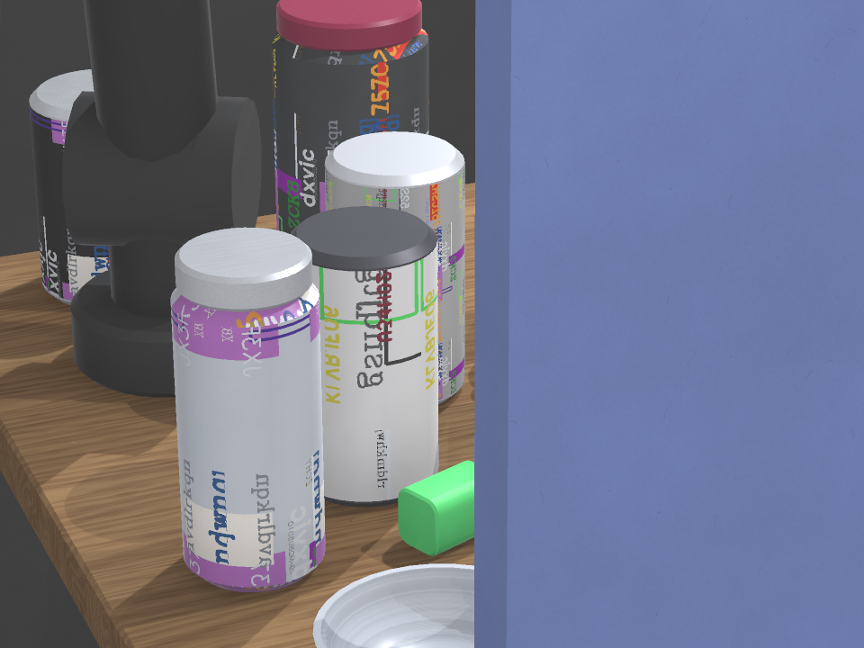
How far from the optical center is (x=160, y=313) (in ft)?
4.242

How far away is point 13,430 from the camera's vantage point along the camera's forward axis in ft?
4.140

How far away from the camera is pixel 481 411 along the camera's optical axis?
0.637m

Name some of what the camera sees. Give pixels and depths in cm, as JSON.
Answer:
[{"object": "jar", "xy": [248, 408], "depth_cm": 108.1}, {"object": "plug", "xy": [438, 509], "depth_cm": 113.8}]

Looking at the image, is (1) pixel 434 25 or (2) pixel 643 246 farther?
(1) pixel 434 25

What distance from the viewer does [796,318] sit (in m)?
0.642

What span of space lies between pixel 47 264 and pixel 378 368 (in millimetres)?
297

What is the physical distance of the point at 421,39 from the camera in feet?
4.527

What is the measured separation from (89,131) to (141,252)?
6.4 cm

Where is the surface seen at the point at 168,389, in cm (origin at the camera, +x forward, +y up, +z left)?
(128.7, -3.2, 12.8)

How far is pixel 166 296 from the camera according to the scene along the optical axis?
129.0 centimetres

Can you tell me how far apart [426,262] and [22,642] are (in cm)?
75.4

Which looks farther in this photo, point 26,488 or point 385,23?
point 385,23

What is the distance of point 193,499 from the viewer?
1.110 metres

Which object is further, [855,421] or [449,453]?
[449,453]

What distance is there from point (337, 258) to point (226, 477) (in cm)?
11.1

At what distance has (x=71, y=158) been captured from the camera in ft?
4.135

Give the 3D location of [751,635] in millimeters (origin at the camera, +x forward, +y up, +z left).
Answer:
(676, -79, -81)
